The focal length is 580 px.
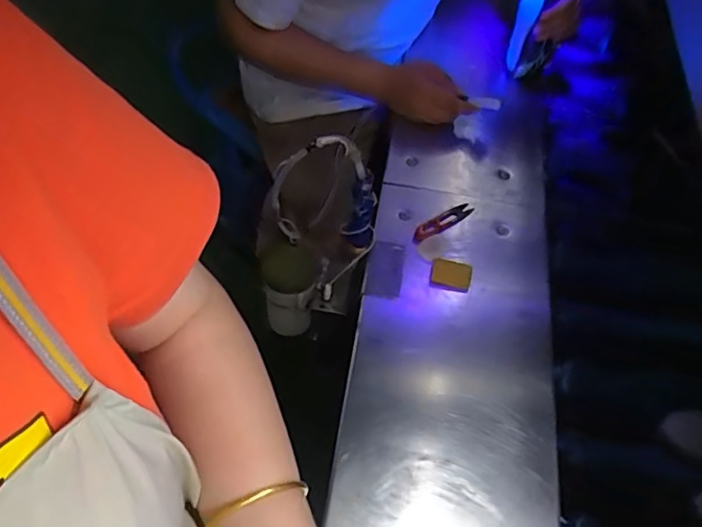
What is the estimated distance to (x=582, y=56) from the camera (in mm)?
1072

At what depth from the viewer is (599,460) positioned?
0.68m

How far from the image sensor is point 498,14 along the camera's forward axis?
1028 mm

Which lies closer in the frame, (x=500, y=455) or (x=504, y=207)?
(x=500, y=455)

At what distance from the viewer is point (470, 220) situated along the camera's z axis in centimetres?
80.9

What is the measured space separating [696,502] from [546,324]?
255 millimetres

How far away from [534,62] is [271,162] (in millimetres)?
507

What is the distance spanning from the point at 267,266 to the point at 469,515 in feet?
1.25

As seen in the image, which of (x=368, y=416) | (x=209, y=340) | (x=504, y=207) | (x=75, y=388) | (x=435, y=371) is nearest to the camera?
(x=75, y=388)

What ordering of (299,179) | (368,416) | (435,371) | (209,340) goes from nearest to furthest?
(209,340), (368,416), (435,371), (299,179)

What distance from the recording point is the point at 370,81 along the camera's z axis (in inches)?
34.70

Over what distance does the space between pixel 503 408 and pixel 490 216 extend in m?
0.28

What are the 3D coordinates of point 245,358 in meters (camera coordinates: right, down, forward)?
(-0.066, 0.060, 0.363)

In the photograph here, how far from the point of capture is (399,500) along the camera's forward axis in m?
0.59

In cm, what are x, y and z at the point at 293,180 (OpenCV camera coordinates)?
(-9.5, -13.6, 95.0)

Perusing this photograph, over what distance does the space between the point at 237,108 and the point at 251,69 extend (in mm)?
159

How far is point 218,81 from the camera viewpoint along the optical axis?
1133 mm

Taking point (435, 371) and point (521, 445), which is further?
point (435, 371)

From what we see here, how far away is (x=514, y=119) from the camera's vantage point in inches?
36.57

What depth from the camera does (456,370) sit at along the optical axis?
2.377 ft

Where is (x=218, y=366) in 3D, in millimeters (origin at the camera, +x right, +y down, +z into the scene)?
(-79, 62, 345)

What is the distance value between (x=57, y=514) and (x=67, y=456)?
0.71 inches

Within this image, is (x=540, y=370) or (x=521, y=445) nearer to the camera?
(x=521, y=445)
